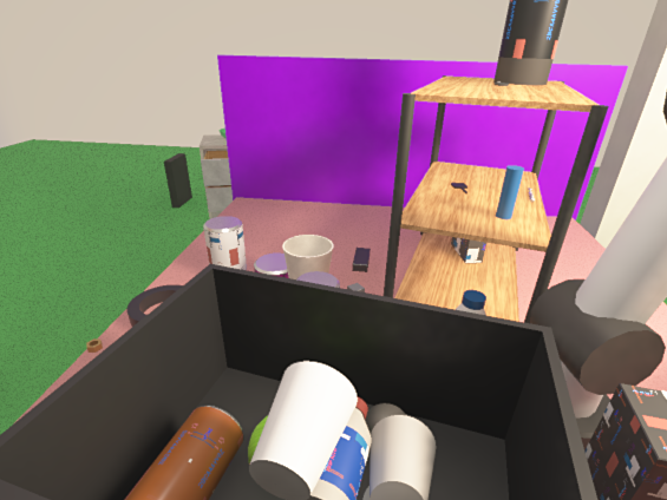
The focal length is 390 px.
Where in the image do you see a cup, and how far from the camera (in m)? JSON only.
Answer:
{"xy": [307, 249], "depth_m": 0.760}

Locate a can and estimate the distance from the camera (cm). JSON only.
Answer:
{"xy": [226, 242], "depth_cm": 75.7}

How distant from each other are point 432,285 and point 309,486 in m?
0.543

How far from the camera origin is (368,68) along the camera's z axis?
101.9 centimetres

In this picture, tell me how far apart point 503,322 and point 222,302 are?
0.340m

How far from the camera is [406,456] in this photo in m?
0.355

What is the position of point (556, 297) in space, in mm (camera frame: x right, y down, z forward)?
(262, 57, 462)

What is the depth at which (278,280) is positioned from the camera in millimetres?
474

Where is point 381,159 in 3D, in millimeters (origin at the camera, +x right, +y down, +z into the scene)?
(137, -253, 1119)

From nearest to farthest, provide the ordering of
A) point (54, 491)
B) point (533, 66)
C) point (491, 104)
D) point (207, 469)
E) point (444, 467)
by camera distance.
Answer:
point (54, 491) → point (207, 469) → point (444, 467) → point (491, 104) → point (533, 66)

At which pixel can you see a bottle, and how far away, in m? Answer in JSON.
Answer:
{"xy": [335, 484], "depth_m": 0.318}

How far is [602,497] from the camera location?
0.315 metres

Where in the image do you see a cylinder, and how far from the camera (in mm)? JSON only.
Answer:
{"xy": [509, 191], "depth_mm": 595}

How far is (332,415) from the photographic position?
1.053 feet

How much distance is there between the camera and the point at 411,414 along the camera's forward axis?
501 mm

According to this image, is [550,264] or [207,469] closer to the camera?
[207,469]

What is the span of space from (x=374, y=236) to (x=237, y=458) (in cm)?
64.7

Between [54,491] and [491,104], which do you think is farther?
[491,104]

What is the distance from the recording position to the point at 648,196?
0.385m

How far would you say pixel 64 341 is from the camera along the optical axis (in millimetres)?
1744

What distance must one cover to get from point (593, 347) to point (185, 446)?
1.378ft
